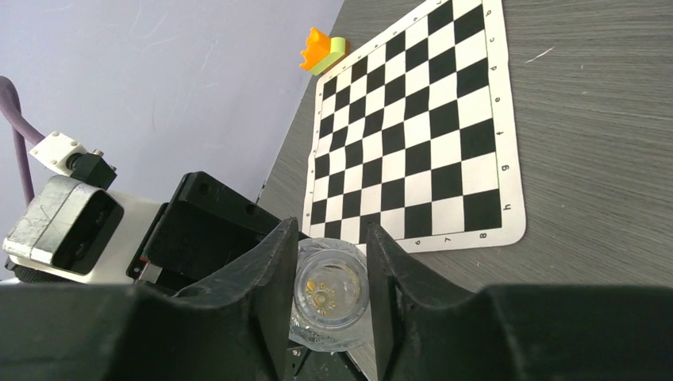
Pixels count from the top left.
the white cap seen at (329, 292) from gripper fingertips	1.0 inches
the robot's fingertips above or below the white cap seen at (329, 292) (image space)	above
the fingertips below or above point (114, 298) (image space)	above
